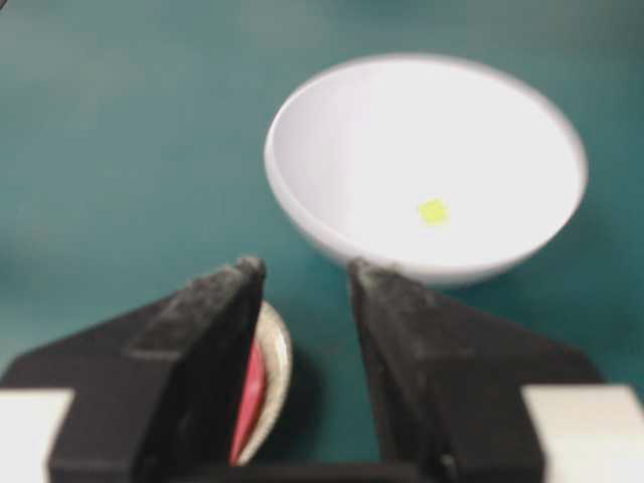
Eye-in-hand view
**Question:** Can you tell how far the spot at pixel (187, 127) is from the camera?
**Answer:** Somewhere near 43.4 centimeters.

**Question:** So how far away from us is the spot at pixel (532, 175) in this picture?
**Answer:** Around 33.9 centimeters.

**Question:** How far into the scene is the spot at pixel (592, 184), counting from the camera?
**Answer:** Around 40.3 centimeters.

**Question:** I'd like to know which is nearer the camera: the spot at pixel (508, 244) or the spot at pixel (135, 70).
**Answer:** It's the spot at pixel (508, 244).

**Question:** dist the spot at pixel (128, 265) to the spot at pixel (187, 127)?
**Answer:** Roughly 11.9 centimeters in a straight line.

